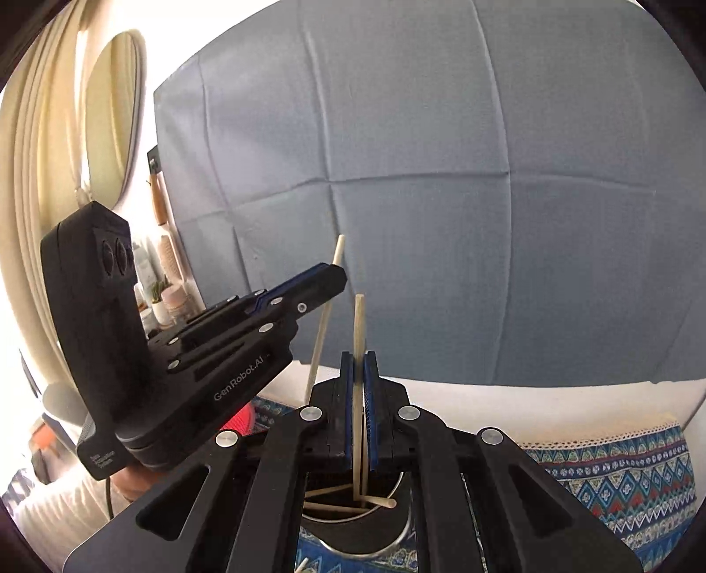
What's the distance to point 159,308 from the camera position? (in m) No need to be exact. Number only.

0.53

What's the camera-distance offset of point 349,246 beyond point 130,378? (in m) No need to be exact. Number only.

0.27

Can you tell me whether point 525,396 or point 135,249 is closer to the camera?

point 525,396

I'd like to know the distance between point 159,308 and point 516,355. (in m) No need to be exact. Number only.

0.72

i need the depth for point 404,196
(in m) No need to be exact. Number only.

0.28

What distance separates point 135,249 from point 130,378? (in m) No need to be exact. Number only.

0.66

